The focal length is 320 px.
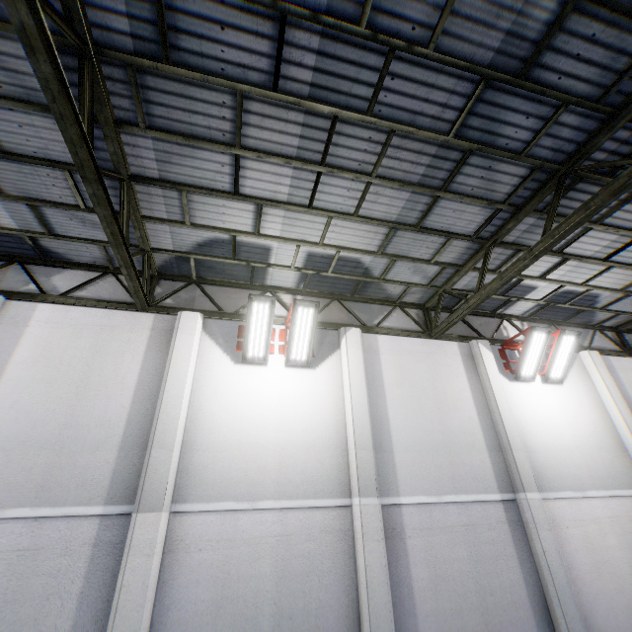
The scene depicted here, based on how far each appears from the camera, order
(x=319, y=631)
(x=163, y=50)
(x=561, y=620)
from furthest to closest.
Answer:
(x=561, y=620)
(x=319, y=631)
(x=163, y=50)

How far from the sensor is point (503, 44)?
13.6 feet

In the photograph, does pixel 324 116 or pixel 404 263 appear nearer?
pixel 324 116

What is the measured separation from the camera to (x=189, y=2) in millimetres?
3715

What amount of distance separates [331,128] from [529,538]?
9136 mm

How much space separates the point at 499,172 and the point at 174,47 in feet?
18.1

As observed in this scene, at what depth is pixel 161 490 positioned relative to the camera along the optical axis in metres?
5.57

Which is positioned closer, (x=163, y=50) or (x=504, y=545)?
(x=163, y=50)

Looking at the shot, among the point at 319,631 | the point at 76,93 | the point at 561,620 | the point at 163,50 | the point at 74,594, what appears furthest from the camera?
the point at 561,620

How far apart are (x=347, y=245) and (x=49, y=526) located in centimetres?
748

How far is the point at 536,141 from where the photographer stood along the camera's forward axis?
5223 mm

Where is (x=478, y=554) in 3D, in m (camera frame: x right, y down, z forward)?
(3.35, 4.91, 6.51)

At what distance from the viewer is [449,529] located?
661 cm

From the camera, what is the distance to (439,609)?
588 cm

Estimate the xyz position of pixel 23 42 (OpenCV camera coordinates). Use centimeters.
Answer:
(-285, -266, 307)

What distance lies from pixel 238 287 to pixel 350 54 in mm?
5550

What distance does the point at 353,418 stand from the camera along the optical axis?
23.2 feet

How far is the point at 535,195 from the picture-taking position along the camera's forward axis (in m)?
6.16

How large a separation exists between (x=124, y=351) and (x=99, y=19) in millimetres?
5489

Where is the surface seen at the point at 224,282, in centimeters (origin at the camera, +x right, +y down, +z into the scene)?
(-239, -87, 828)

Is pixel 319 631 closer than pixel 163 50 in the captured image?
No

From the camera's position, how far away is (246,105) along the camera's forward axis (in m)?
4.69

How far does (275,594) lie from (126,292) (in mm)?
6894
